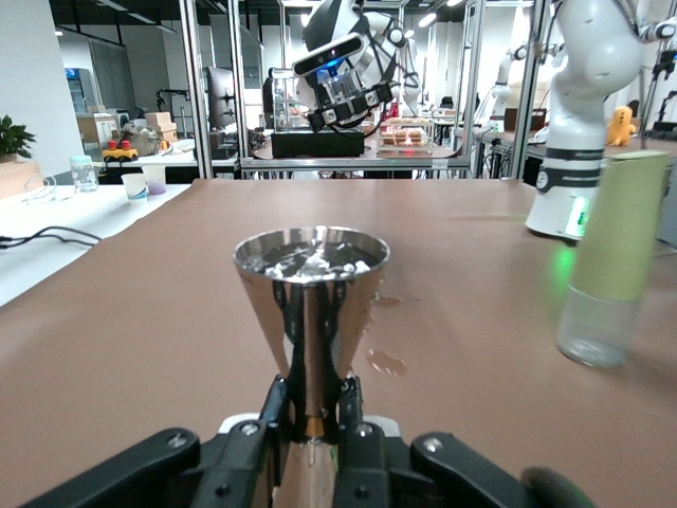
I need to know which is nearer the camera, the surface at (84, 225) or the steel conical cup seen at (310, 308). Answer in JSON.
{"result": "steel conical cup seen at (310, 308)"}
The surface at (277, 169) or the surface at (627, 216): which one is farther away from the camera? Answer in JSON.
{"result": "surface at (277, 169)"}
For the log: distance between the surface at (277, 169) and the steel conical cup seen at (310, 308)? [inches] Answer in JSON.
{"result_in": 80.4}
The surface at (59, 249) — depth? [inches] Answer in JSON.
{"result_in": 33.3}
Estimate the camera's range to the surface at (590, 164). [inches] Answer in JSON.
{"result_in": 32.7}
